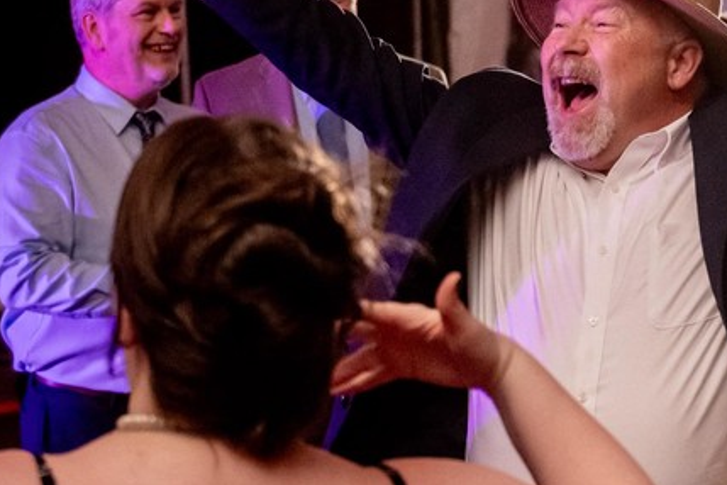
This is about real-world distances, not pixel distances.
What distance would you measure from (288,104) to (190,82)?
4.61 metres

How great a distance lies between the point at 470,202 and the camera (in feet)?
9.55

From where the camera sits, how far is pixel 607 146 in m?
2.90

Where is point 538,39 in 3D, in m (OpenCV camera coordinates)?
(0.37, -0.43, 3.51)

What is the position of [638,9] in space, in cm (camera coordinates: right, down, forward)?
(50, -42, 300)

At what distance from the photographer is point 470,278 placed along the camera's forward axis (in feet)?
9.52

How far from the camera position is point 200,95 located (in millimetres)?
4355

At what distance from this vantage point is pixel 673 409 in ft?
8.90

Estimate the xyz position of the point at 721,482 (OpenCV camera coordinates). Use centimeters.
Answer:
(58, 39, 272)

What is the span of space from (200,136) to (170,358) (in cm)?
19

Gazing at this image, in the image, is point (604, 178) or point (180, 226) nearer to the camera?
point (180, 226)

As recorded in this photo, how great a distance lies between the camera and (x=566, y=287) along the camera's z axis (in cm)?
285

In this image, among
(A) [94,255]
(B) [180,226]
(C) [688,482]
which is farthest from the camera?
(A) [94,255]

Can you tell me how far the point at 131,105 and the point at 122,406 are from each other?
72cm

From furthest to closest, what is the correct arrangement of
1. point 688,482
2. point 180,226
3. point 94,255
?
point 94,255
point 688,482
point 180,226

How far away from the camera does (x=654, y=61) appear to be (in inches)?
117

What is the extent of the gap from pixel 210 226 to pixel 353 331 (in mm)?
245

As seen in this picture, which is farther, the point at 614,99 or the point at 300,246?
the point at 614,99

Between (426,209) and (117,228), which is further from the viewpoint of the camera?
(426,209)

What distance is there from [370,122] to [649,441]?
2.74 ft

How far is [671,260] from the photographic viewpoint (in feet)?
9.07

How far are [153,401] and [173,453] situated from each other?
2.0 inches

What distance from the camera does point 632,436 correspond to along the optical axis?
107 inches
